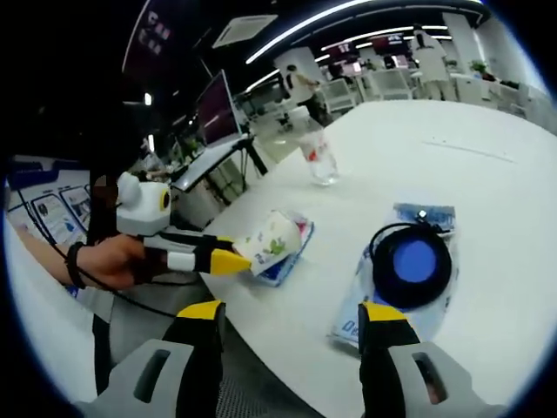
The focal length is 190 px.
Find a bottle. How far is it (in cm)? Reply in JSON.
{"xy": [314, 145], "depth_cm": 34.0}
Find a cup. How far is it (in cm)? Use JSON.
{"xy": [277, 239], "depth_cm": 23.3}
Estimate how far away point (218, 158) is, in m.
0.50
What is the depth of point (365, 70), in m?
2.34
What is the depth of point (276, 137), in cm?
402.6
